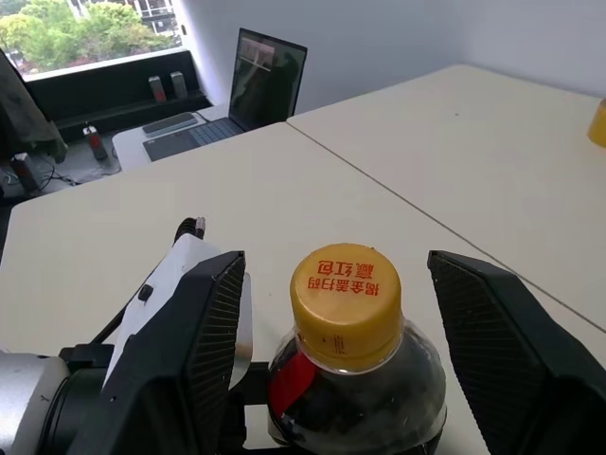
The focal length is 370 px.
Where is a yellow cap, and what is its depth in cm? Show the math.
Pixel: (346, 289)
Edges: (344, 243), (348, 369)
Size in pixels = √((348 − 344)² + (369 − 243)²) = 126 px
Actual size ≈ 3.3 cm
Depth = focal length × actual size / size in pixels = 370 × 3.3 / 126 = 9.7 cm
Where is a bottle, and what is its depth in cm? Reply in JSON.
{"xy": [356, 386], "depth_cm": 10.4}
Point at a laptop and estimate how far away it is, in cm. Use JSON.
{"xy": [268, 68], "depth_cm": 88.1}
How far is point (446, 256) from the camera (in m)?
0.095
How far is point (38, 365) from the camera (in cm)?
13.1
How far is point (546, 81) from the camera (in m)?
0.572
